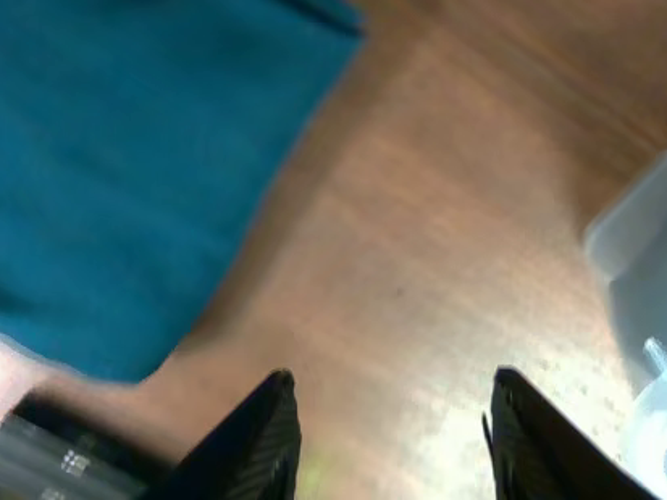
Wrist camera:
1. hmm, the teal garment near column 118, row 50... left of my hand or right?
left
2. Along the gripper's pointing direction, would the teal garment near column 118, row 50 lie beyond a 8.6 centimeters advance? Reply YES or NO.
YES
